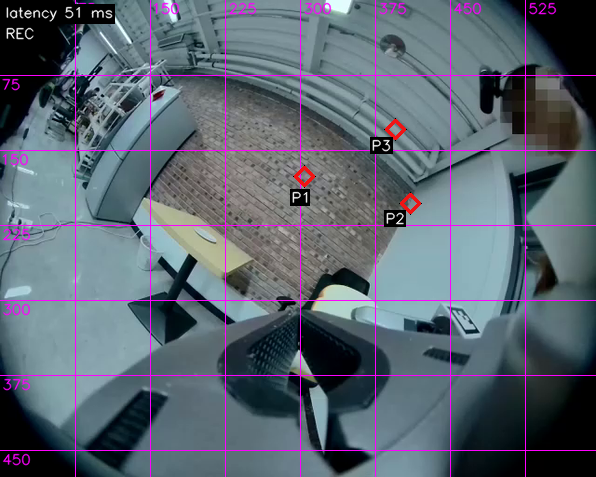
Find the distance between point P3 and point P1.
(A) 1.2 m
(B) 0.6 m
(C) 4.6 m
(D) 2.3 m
A
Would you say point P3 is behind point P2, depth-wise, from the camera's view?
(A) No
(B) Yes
A
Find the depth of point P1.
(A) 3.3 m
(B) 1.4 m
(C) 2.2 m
B
